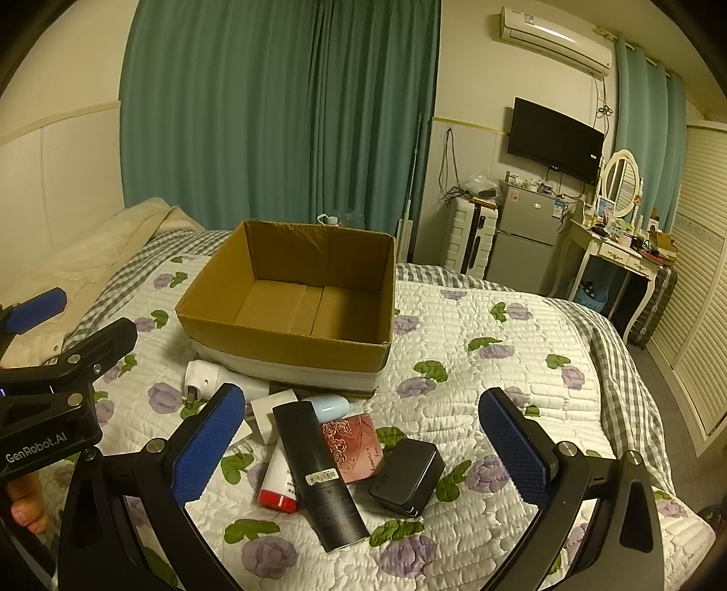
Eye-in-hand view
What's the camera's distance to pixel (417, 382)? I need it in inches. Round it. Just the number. 13
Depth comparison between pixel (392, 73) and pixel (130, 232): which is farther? pixel (392, 73)
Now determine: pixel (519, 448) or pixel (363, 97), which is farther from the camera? pixel (363, 97)
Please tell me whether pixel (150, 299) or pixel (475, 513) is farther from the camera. pixel (150, 299)
